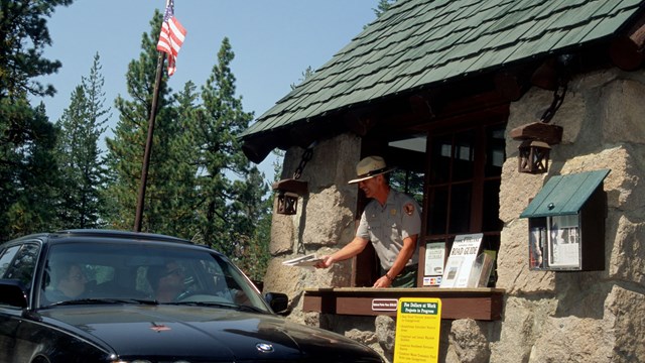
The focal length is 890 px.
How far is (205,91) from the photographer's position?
38.6 metres

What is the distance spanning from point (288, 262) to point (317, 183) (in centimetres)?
107

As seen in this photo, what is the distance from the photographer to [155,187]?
3606cm

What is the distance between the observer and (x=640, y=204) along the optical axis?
17.5 ft

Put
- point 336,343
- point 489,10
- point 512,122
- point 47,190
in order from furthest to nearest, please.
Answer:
point 47,190
point 489,10
point 512,122
point 336,343

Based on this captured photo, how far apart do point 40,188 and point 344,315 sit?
21.4 m

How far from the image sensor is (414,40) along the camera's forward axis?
812 cm

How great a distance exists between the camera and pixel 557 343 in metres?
5.41

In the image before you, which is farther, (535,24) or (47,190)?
(47,190)

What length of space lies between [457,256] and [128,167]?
2885cm

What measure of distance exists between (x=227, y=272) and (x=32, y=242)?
1.17 metres

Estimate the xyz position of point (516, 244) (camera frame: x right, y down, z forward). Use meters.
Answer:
(1.30, 0.42, 5.95)

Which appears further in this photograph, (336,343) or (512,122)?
(512,122)

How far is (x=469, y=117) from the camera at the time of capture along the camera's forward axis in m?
7.10

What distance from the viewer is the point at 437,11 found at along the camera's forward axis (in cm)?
862

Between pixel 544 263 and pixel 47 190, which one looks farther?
pixel 47 190

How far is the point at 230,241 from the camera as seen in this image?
4100 centimetres

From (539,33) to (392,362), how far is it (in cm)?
276

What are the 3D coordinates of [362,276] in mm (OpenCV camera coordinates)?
(359, 858, 7988)

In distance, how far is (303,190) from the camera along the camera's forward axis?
27.7 ft

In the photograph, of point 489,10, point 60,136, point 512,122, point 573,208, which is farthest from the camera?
point 60,136

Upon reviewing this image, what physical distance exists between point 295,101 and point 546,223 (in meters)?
3.80

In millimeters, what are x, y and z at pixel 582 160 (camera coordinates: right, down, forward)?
(1649, -131, 5633)
